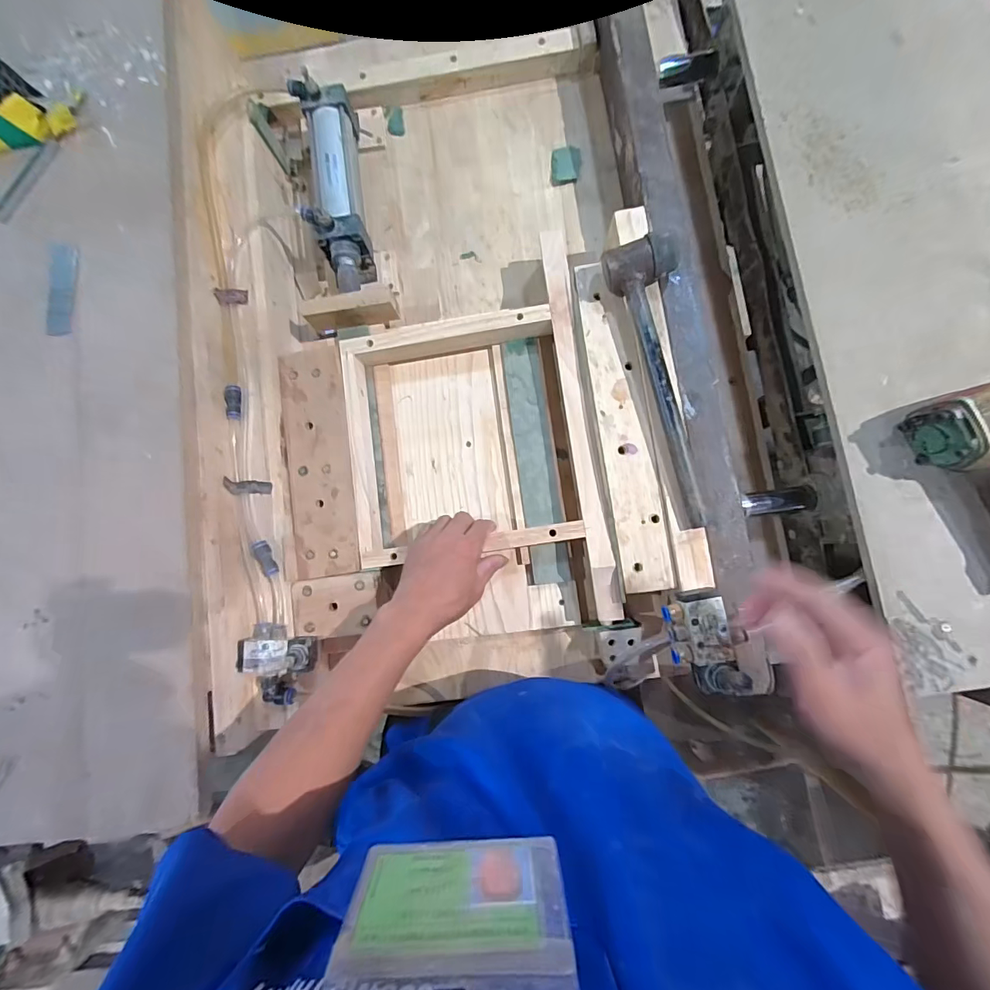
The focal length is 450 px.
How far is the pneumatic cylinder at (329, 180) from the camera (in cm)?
59.9
